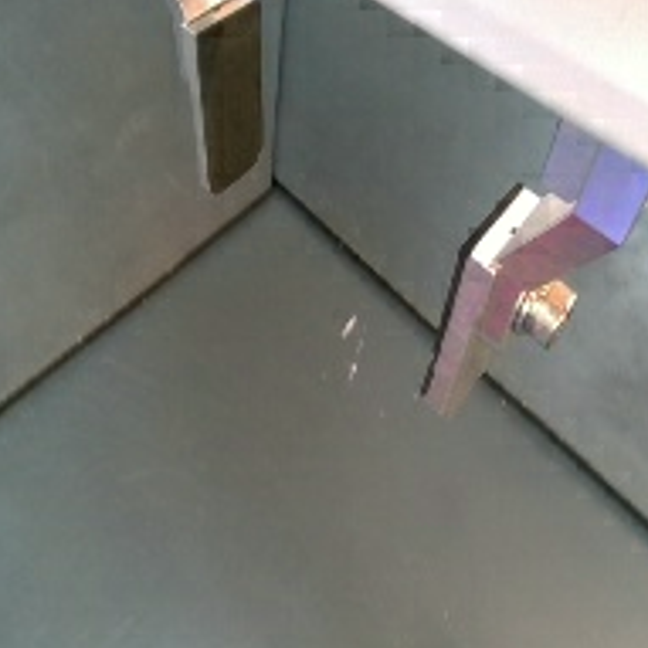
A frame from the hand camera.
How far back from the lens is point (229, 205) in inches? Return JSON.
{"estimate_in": 16.4}
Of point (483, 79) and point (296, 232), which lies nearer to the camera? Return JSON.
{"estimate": "point (483, 79)"}
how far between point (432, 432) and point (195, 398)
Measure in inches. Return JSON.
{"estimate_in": 6.1}
